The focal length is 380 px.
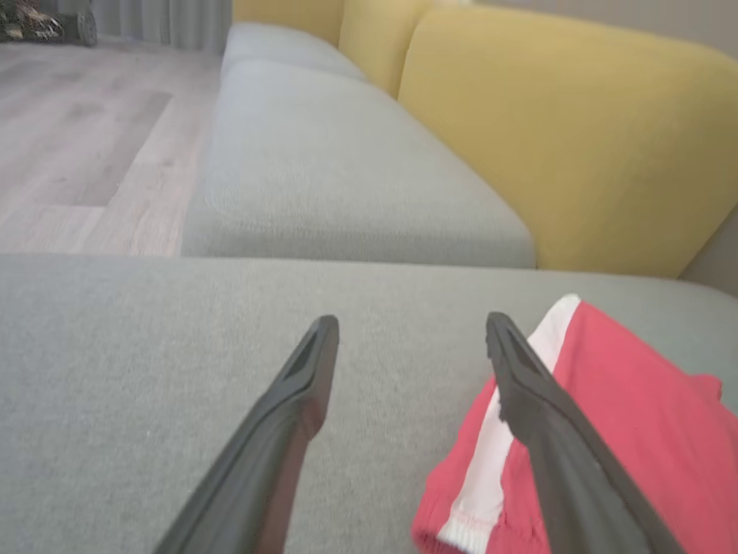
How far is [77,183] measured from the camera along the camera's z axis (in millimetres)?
1131

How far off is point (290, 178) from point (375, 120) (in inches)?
17.54

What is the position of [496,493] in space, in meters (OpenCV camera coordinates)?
(0.058, 0.099, 0.162)

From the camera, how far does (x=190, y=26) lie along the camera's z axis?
2.95 metres

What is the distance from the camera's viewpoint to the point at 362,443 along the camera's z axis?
8.62 inches

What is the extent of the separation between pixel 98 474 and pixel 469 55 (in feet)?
3.64

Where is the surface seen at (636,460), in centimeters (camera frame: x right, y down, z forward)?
(16.7, 11.5, 21.0)

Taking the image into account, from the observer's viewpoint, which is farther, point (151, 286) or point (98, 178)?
point (98, 178)

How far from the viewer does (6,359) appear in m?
0.24

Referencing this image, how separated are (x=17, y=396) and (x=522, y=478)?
27.4 cm

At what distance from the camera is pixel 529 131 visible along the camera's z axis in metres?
0.74

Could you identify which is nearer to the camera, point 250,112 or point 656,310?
point 656,310

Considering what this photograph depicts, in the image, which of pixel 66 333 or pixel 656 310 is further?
pixel 656 310

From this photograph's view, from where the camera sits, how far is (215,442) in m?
0.21

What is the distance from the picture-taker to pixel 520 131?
2.508 feet

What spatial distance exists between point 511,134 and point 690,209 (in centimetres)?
37.4

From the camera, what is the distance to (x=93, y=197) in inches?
42.93

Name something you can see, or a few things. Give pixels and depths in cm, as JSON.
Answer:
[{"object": "garment", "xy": [632, 430], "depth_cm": 23.1}]
